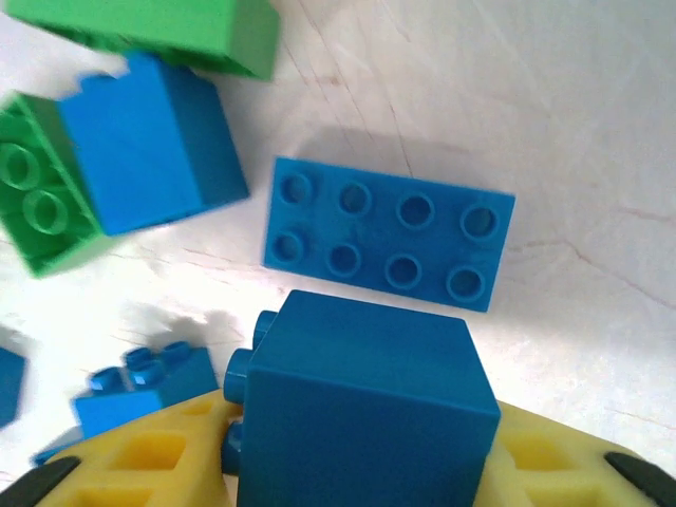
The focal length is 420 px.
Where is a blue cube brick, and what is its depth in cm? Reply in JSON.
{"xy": [364, 391], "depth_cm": 6.2}
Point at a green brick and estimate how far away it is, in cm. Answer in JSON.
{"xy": [37, 201], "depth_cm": 12.8}
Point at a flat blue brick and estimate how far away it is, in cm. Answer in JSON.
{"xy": [389, 235], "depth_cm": 10.9}
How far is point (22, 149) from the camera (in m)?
0.125
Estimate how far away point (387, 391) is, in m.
0.063
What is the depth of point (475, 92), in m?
0.118
